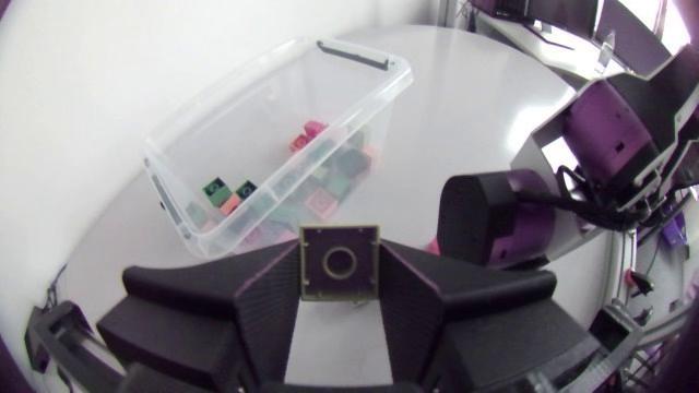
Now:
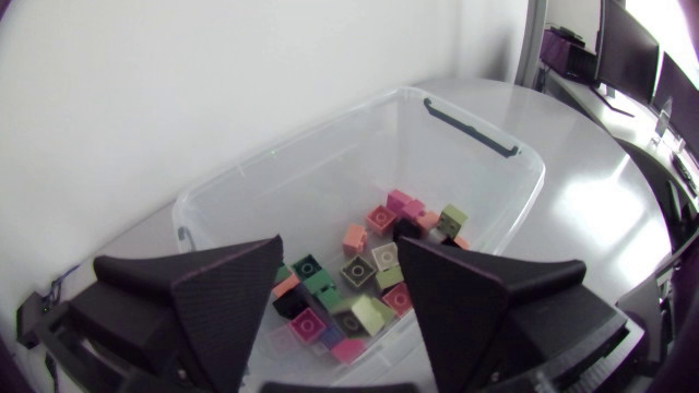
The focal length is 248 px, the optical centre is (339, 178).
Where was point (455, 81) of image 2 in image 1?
[378, 30]
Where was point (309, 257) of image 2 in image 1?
[247, 182]
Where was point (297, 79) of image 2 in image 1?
[228, 48]
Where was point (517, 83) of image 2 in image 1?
[440, 25]
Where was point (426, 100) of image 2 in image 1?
[318, 42]
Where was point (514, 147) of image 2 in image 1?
[386, 60]
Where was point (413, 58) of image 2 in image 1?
[333, 14]
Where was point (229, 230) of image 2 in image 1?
[181, 162]
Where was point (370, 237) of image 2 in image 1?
hidden
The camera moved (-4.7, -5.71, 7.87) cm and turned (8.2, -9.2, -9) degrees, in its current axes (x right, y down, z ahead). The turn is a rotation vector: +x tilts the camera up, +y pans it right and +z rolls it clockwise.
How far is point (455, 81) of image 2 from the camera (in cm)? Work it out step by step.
Same point in image 1: (378, 30)
Lens distortion: too large to triangulate
Depth by eye ≈ 69.3 cm
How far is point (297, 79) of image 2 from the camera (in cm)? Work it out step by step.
Same point in image 1: (228, 48)
Lens distortion: too large to triangulate
Depth by eye ≈ 47.2 cm
